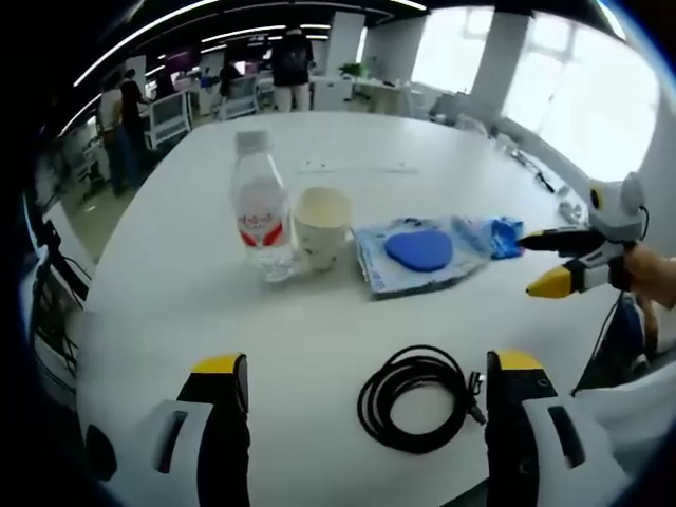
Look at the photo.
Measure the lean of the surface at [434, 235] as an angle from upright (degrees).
84
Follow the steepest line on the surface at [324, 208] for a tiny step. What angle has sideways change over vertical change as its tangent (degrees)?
65
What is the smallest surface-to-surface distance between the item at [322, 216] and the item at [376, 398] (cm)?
12.1
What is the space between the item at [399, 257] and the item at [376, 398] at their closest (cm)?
6.6
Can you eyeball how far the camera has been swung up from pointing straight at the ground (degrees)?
42
